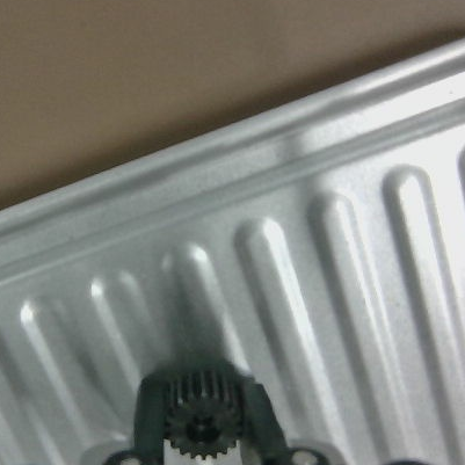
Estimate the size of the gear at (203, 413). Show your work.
True size: about 2.2 cm
Opposite edges: (203, 371), (203, 458)
Size in the image = 458 - 371 = 87 px
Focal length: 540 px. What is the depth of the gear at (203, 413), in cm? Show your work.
Depth = focal length * true size / size in the image = 540 * 2.2 / 87 = 13.7 cm
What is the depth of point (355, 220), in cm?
13.8
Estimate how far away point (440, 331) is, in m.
0.147
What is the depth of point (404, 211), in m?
0.138
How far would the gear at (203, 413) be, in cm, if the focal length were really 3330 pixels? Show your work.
Depth = focal length * true size / size in the image = 3330 * 2.2 / 87 = 84.2 cm
